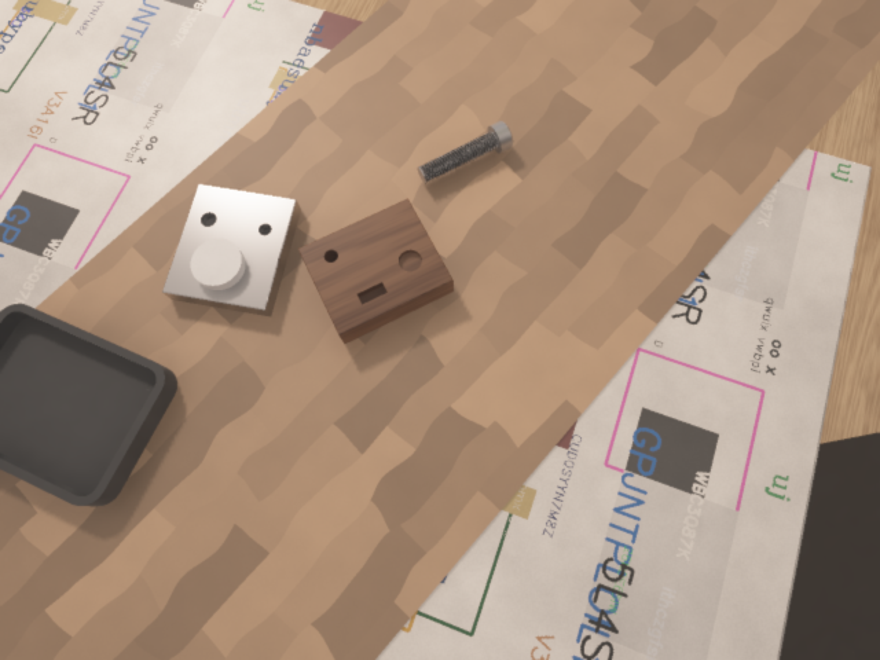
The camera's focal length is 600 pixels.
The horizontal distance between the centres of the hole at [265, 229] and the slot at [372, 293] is 68mm.
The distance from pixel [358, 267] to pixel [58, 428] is 162mm.
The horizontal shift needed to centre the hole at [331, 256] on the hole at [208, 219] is 70mm.
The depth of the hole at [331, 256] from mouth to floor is 11mm.
